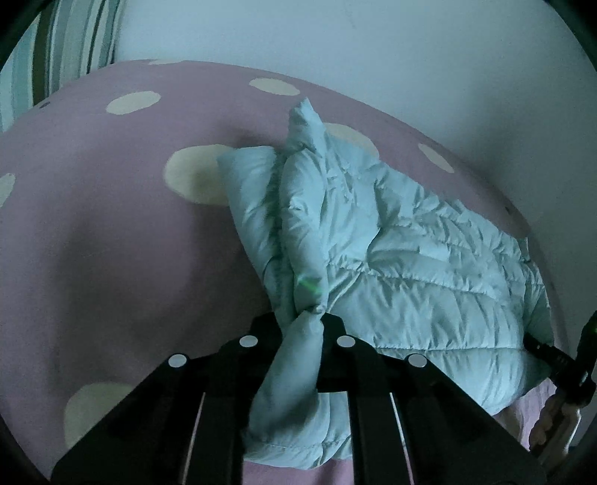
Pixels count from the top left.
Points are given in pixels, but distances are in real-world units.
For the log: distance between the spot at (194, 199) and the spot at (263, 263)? 10.6 cm
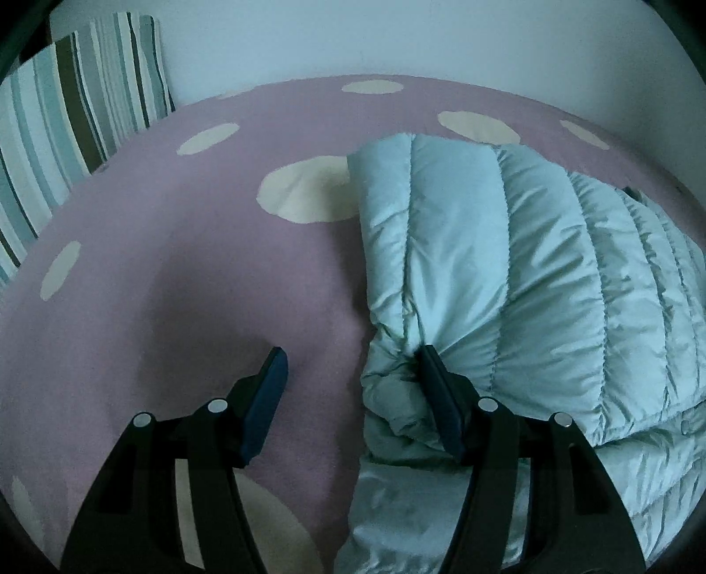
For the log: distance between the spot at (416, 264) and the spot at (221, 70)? 75.1 cm
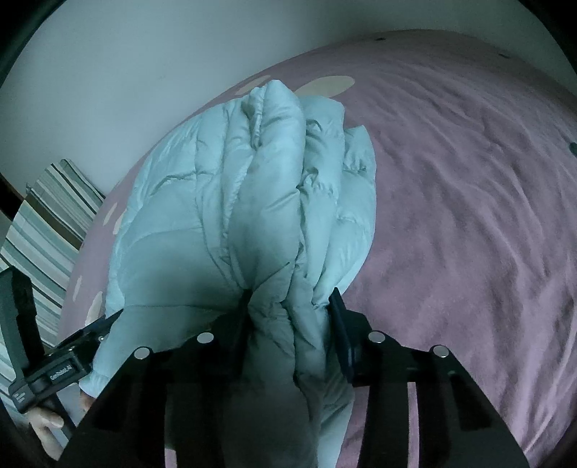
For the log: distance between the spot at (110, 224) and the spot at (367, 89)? 69.4 cm
